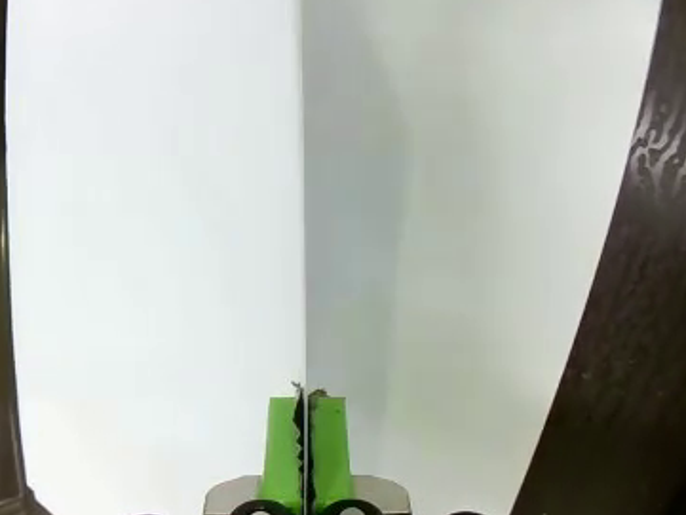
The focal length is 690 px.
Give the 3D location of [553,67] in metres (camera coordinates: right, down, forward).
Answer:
(0.042, -0.037, 0.128)

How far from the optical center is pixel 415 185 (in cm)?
15.2

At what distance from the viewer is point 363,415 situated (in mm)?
175

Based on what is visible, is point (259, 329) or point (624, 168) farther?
point (259, 329)

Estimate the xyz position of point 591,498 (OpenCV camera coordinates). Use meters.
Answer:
(0.058, 0.056, 0.146)

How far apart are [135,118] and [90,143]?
0.083ft

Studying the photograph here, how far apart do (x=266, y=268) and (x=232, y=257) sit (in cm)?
1.2

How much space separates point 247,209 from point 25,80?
11.0cm

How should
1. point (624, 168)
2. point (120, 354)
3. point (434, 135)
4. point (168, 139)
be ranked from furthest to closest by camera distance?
point (120, 354), point (168, 139), point (434, 135), point (624, 168)

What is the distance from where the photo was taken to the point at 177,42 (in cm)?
17.9

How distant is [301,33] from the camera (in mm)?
157

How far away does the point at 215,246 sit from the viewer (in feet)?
0.62

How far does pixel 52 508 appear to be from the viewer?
0.29 m

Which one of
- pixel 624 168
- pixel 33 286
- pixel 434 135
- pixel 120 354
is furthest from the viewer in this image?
pixel 33 286

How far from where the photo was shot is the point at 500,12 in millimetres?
131

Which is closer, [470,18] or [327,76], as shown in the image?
[470,18]

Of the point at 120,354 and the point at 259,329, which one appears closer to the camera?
the point at 259,329

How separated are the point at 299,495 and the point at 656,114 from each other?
96mm

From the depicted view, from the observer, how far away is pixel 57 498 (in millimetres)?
288

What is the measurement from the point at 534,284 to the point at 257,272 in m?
0.08

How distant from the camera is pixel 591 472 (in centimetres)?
14.4

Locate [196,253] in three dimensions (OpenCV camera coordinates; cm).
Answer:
(-4.2, -0.1, 19.4)

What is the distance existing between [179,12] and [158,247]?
0.07m
